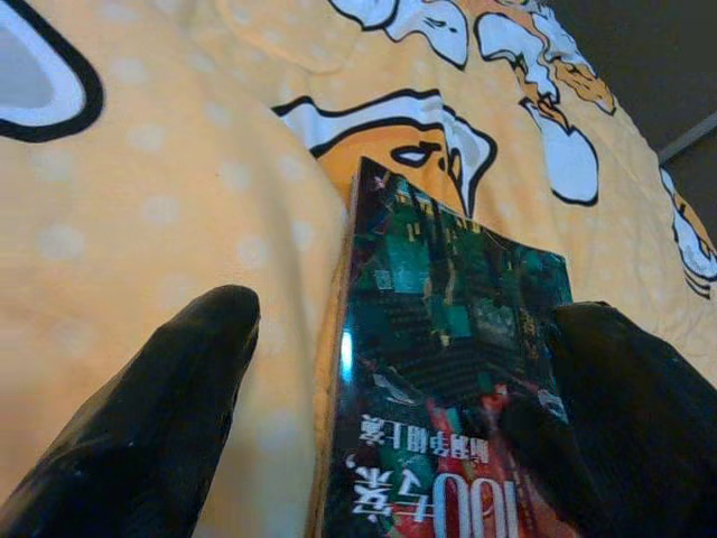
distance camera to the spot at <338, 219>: 18 cm
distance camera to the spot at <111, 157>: 13 cm
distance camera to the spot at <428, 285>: 20 cm
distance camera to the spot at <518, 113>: 36 cm
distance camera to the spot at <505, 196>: 29 cm
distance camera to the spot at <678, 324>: 36 cm
